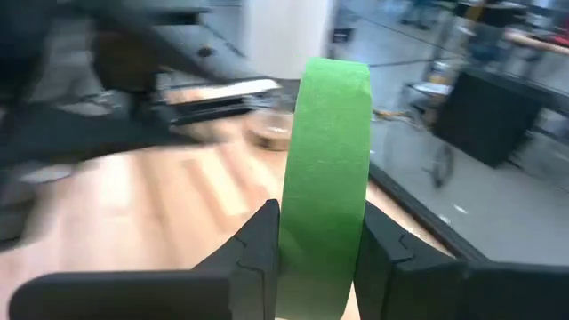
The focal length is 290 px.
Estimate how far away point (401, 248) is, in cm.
6.8
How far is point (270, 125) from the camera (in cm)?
65.8
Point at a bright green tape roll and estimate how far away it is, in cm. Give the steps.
Location: (329, 154)
Opposite edges: (284, 186), (365, 195)
Size in pixels = √((365 − 284)² + (195 − 186)²) = 81 px
Physical size ≈ 2.4 cm
Distance from the camera = focal length × physical size ÷ size in pixels = 290 × 2.4 ÷ 81 = 8.6 cm
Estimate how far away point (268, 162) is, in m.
0.608
